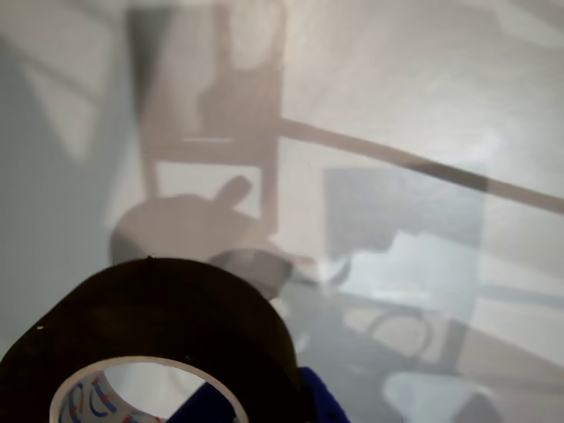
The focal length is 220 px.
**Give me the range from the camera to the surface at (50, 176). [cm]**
roughly 14.7 cm

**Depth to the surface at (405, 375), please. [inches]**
roughly 5.7 in

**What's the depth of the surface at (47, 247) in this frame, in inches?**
roughly 6.6 in

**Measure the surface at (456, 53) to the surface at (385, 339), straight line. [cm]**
roughly 15.8 cm

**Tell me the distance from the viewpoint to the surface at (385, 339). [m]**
roughly 0.139 m

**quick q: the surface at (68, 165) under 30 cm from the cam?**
yep

